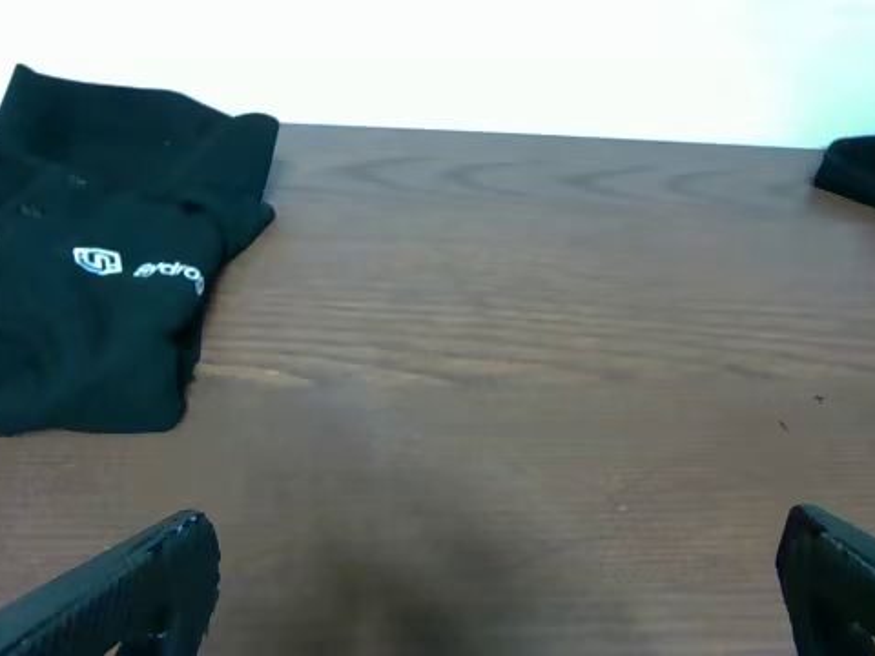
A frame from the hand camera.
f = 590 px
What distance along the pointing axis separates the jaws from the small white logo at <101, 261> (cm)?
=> 23.5 cm
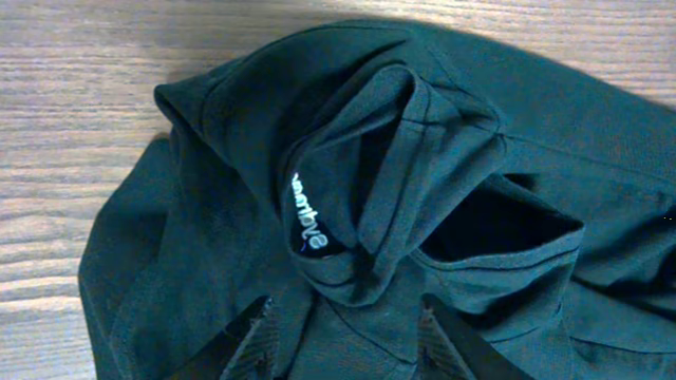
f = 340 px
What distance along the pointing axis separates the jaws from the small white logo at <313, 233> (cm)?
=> 6.7 cm
